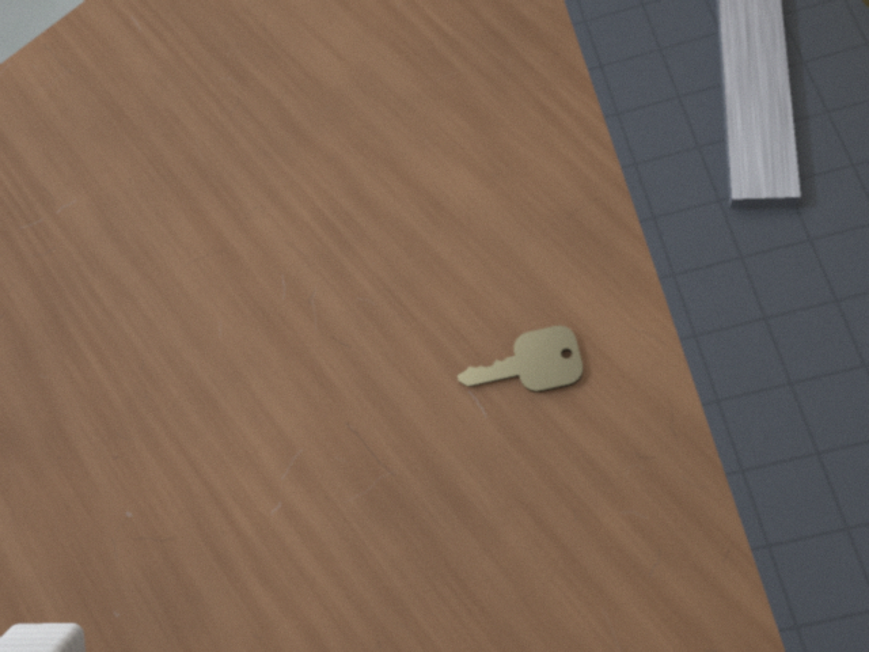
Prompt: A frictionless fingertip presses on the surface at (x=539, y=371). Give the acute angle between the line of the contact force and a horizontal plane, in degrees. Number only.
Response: 90

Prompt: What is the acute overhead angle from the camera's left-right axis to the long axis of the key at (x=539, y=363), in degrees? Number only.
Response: 10

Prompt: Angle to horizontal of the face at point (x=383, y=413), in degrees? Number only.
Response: 0

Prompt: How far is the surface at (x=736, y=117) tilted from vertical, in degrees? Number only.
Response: 90

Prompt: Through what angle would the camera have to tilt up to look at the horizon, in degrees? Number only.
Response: 66

